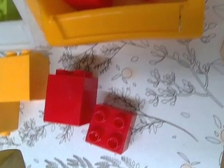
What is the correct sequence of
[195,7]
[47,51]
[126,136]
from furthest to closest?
[47,51] → [126,136] → [195,7]

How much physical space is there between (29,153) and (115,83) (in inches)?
4.17

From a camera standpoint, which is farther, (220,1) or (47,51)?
(47,51)

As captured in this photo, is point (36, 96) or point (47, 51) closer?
point (36, 96)

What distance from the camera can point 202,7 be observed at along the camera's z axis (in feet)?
0.51

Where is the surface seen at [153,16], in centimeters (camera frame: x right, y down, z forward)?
(2.9, -4.7, 17.3)

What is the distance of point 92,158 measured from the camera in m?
0.23

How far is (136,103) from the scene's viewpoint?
0.21 meters

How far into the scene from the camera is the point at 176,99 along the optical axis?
8.09 inches

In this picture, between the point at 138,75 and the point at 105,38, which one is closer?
the point at 105,38

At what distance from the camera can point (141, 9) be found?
6.74 inches

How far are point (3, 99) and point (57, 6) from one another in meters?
0.09

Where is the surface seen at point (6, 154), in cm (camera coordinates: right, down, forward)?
(-3.5, 2.3, 8.7)

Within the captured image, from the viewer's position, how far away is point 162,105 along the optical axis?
0.685ft

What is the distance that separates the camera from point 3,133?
236mm

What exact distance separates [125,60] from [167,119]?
0.06 meters

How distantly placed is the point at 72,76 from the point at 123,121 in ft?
0.17

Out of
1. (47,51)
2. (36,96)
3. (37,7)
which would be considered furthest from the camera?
(47,51)

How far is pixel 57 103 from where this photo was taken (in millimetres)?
202

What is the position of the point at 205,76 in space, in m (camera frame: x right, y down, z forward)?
(0.074, -0.006, 0.199)

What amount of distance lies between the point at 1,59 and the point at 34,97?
0.147ft

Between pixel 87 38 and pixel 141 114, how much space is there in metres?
0.08

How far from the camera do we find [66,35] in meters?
0.20
